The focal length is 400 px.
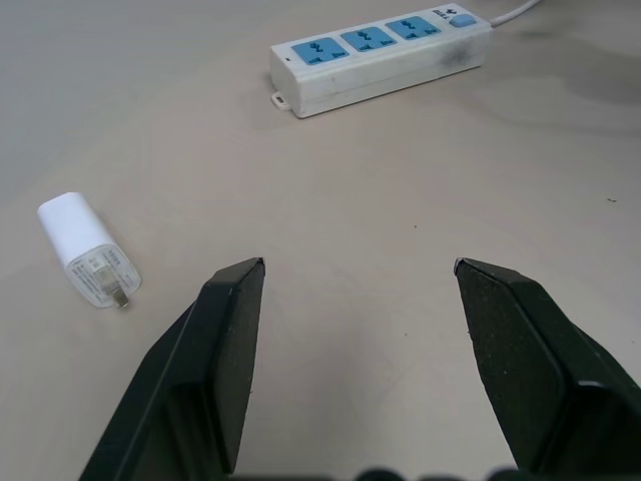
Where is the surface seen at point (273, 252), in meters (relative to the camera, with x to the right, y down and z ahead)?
(-0.024, 0.005, 0.201)

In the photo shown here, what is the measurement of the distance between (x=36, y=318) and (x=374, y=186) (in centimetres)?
18.2

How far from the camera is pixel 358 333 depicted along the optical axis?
16.8 cm

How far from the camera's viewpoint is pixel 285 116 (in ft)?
0.898

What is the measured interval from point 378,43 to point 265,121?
101mm

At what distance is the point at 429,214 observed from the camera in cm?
21.3

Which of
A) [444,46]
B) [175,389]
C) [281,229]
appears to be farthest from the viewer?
[444,46]

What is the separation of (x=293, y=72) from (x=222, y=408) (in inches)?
9.62

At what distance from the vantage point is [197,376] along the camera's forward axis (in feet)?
0.197

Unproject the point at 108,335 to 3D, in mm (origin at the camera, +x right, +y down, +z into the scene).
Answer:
(-95, 42, 176)

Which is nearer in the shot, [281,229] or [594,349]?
[594,349]

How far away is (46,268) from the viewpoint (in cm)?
20.0

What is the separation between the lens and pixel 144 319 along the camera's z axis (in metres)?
0.181

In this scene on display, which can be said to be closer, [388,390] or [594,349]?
[594,349]

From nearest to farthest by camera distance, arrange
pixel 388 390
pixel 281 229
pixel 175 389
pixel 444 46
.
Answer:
pixel 175 389 → pixel 388 390 → pixel 281 229 → pixel 444 46

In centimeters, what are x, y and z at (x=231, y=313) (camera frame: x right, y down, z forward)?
(-1.6, 1.3, 7.1)

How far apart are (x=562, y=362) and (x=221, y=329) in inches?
2.18

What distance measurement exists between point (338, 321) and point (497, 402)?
96mm

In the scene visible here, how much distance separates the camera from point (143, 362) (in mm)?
65

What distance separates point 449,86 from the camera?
0.961 feet

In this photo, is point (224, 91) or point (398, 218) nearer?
point (398, 218)

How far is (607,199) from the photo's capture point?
0.704ft

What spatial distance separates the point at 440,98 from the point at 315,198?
132mm
